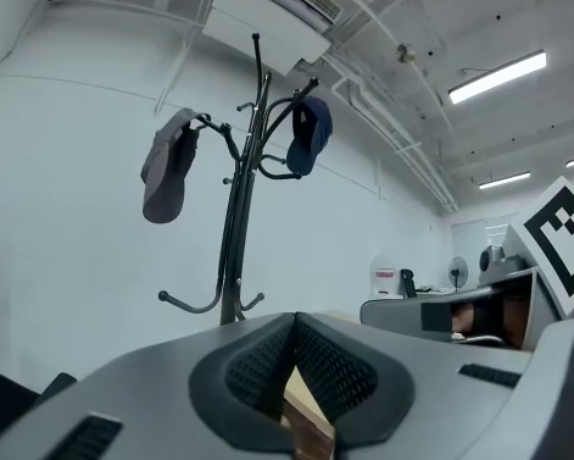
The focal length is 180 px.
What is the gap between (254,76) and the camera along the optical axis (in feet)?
5.06

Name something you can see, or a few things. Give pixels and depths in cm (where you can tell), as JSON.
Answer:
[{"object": "dark blue cap", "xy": [308, 136]}, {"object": "grey cap", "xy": [163, 171], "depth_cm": 31.6}, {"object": "coat stand", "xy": [238, 242], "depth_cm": 39.7}]

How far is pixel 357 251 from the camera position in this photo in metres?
2.07

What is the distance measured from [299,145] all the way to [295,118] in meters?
0.12

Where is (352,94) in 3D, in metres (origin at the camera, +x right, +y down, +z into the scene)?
(0.743, -1.550, 1.737)

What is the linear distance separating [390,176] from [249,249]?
2.81m

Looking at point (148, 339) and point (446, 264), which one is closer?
point (148, 339)

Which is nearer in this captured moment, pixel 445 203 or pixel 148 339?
pixel 148 339

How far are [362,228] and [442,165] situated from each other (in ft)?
12.56

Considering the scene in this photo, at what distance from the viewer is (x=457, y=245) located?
4129 mm

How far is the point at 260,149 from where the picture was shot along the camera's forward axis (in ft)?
1.45

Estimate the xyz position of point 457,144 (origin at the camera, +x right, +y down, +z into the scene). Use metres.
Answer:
(3.957, -1.968, 3.067)

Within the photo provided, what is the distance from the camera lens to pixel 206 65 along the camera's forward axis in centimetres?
127.3

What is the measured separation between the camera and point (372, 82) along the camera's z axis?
1.82 metres

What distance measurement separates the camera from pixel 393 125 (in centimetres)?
198.1

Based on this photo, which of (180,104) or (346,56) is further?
(346,56)

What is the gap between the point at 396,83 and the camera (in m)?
2.26

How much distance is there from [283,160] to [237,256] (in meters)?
0.41
